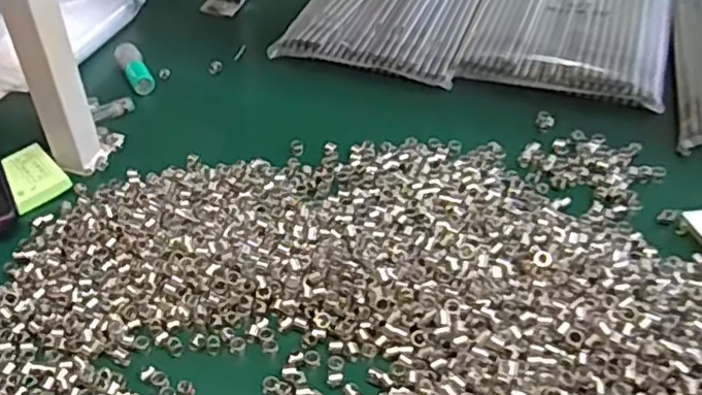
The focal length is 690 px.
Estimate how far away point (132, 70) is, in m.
0.66
